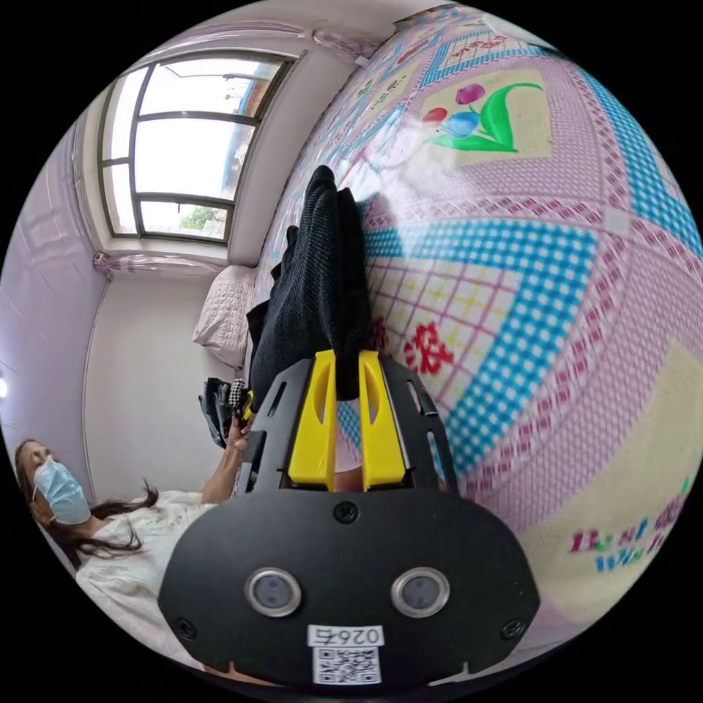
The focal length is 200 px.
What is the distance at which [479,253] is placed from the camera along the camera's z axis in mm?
146

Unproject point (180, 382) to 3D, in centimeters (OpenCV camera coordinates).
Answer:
(-230.9, 31.2, 223.7)

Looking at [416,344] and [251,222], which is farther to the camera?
[251,222]

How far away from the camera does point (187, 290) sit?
7.723ft

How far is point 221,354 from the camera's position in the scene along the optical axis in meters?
2.27

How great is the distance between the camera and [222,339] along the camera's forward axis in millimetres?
2167

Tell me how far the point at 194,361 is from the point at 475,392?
10.413 feet

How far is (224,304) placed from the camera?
2.18 m

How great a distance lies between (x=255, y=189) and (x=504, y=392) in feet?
7.72

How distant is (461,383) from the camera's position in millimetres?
164

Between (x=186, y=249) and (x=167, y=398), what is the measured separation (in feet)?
6.56

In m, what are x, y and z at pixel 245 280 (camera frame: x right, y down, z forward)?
(-1.337, -1.014, 2.339)

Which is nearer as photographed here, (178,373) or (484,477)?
(484,477)

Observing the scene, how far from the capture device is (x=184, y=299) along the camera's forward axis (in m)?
2.33

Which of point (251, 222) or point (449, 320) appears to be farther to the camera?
point (251, 222)

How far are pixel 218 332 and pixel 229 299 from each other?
1.426 feet

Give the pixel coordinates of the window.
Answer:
(184, 146)

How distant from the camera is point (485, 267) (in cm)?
14.3
